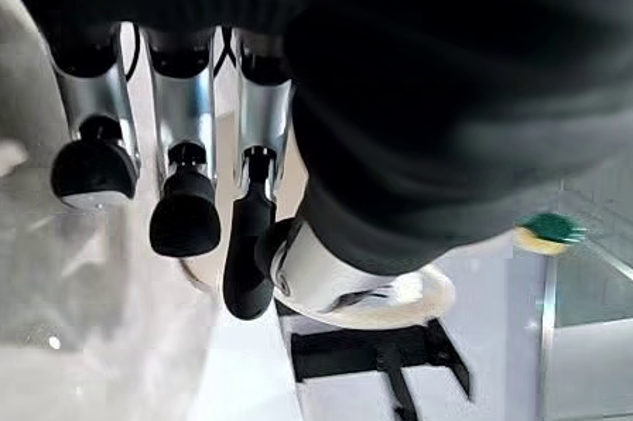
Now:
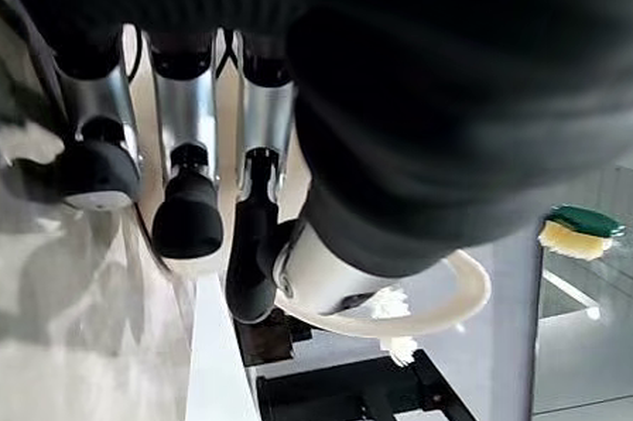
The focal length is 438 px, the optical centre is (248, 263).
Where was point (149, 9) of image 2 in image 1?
on the gripper
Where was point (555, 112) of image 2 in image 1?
on the gripper
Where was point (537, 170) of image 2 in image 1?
on the gripper
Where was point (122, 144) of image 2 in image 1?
on the gripper
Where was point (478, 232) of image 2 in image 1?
on the gripper
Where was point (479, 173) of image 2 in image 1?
on the gripper
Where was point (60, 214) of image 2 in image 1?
on the gripper
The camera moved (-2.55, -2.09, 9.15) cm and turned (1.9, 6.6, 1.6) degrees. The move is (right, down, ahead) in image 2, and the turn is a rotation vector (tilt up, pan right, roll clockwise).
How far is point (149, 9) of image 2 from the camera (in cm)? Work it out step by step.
Match in image 1: it moves with the camera, so can't triangulate
Depth: about 6.7 cm
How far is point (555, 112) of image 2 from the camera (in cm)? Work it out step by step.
Match in image 1: it moves with the camera, so can't triangulate
Depth: about 5.0 cm
